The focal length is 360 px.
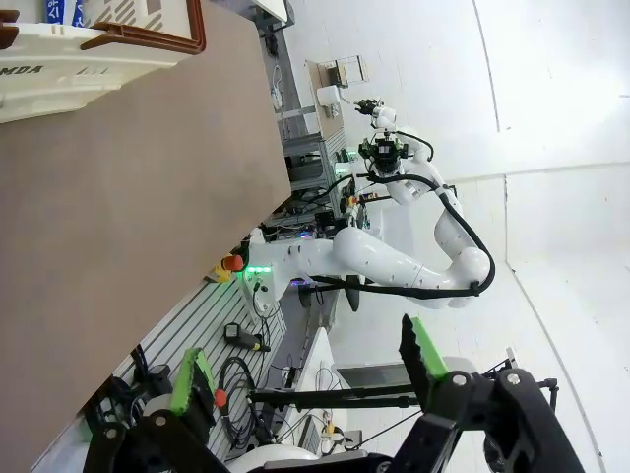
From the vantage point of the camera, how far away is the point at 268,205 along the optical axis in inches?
38.57

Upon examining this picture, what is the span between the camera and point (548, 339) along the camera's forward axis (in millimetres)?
2663

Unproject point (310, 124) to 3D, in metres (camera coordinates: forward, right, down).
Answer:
(4.038, -0.057, -1.382)

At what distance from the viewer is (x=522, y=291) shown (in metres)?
3.450

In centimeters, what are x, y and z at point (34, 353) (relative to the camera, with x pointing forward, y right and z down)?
(28.4, -30.0, 11.8)

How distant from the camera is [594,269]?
10.592ft

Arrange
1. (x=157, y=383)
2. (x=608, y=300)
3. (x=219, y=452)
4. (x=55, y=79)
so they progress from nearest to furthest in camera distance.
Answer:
(x=55, y=79)
(x=157, y=383)
(x=219, y=452)
(x=608, y=300)

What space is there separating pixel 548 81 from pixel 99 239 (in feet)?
14.242

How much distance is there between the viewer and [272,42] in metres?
4.046

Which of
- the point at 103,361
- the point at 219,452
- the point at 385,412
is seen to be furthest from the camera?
the point at 385,412

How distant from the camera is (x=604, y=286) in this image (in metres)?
2.911

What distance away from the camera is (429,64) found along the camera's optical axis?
11.710ft

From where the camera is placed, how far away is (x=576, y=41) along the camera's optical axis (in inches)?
108.41

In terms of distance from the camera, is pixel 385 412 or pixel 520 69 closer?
pixel 385 412

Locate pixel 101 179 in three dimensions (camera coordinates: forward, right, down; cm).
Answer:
(41.6, -28.7, -8.4)

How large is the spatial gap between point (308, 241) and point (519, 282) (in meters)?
3.505

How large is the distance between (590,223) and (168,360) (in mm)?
4681

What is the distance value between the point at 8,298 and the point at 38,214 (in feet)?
0.332

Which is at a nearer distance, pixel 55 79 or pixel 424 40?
pixel 55 79

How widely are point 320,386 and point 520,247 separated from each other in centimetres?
375.3

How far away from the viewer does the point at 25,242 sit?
11.51 inches

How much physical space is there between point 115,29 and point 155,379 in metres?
0.602

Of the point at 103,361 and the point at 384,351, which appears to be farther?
the point at 384,351
